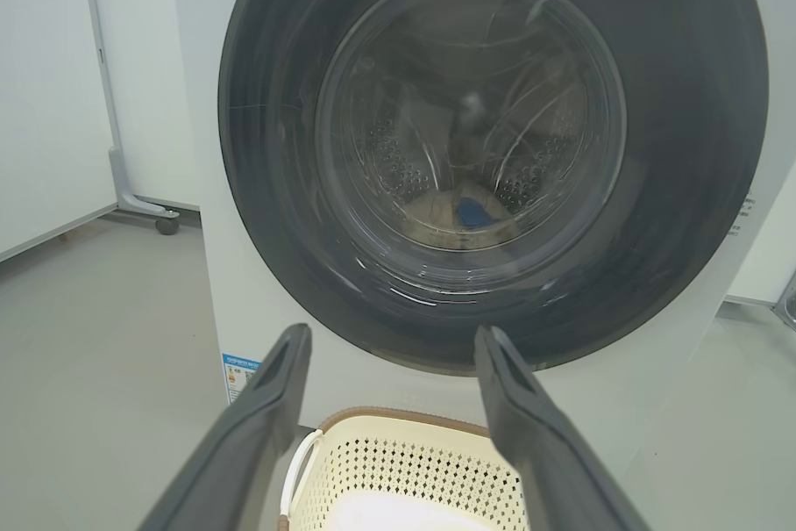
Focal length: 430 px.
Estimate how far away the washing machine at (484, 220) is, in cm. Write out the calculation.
True size ≈ 59.7 cm
Endpoints: (202, 220), (760, 220)
Size in the image = 760 - 202 = 558 px
Distance = focal length × true size / size in the image = 430 × 59.7 / 558 = 46.0 cm
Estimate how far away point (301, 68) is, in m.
0.409
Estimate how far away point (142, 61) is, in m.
1.113
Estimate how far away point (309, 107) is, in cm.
43.8
